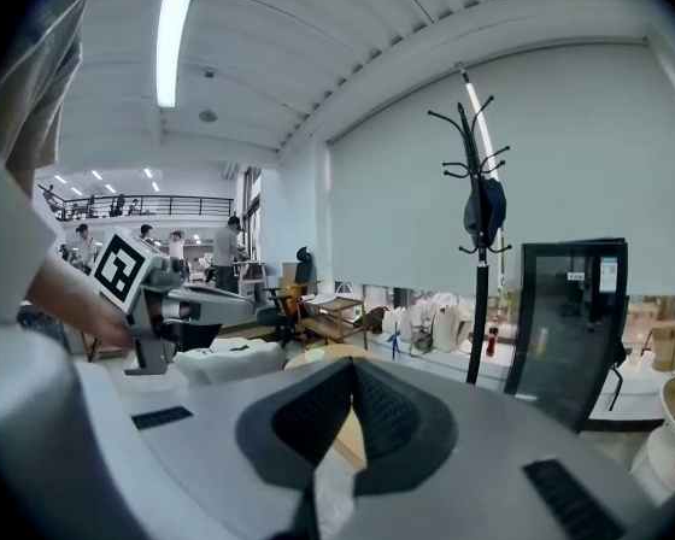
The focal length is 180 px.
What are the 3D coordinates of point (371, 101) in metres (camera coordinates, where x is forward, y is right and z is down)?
(1.464, 0.317, -1.758)

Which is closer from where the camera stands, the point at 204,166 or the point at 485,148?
the point at 485,148

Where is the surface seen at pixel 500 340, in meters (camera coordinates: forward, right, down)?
(0.942, 1.133, 0.508)

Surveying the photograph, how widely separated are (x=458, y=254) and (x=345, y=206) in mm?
1335

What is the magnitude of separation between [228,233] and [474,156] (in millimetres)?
3273

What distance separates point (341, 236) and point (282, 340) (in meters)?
1.48

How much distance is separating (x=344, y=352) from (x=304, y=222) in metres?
1.78

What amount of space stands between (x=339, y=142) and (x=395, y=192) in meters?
1.19

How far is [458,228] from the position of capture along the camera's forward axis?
110.1 centimetres

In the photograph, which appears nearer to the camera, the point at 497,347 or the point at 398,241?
the point at 497,347

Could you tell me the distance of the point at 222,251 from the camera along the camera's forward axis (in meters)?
2.78

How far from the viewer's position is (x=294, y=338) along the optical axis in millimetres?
2245

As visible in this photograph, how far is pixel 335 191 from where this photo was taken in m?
2.13

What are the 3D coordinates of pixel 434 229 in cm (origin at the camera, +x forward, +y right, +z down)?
(124.3, 73.1, -30.8)

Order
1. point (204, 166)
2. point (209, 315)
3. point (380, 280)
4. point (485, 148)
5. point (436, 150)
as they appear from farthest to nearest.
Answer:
point (204, 166) > point (380, 280) > point (436, 150) > point (485, 148) > point (209, 315)

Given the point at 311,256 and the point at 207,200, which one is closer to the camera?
the point at 311,256

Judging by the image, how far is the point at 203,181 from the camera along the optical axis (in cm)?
578.9

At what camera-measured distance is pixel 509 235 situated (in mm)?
834

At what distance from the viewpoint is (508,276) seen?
0.86 metres

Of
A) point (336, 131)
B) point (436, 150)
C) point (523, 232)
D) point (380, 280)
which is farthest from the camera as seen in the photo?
point (336, 131)

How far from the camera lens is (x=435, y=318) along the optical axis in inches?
43.39

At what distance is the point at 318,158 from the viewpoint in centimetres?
214.8

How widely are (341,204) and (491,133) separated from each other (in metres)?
1.61
